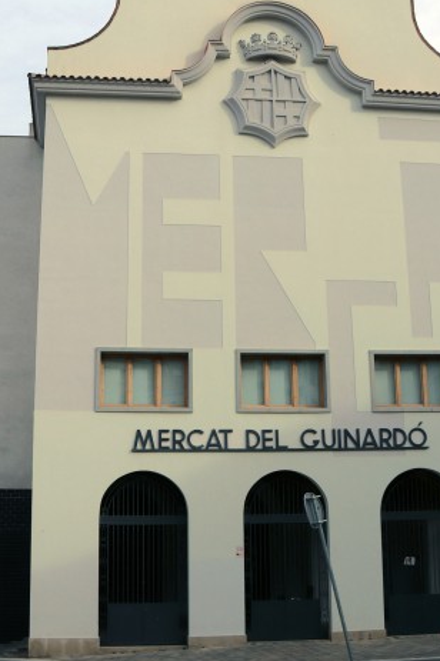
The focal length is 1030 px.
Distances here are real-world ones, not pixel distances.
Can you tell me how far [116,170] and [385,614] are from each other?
1347cm

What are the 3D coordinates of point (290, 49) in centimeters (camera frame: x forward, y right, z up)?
(2882, 201, 799)

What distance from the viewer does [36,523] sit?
82.7ft

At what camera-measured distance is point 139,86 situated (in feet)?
90.4

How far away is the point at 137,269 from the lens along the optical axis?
26794mm

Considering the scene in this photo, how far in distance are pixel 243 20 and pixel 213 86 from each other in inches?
86.8

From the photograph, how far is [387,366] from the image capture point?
27961 mm

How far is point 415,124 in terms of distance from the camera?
29032 millimetres

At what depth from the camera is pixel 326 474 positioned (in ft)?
87.4

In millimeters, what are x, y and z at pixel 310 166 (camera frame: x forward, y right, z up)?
(28228, 2507, 4541)

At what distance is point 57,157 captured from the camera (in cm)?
2714

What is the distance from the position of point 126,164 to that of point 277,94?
15.6 feet

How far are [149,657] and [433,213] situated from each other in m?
13.9

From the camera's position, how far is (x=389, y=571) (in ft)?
89.0

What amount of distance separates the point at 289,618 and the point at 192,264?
30.7ft

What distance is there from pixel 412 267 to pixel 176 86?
811 cm

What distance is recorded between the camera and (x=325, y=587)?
26.6 m

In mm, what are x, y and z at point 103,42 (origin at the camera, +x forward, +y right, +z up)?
(28385, -3257, 8070)
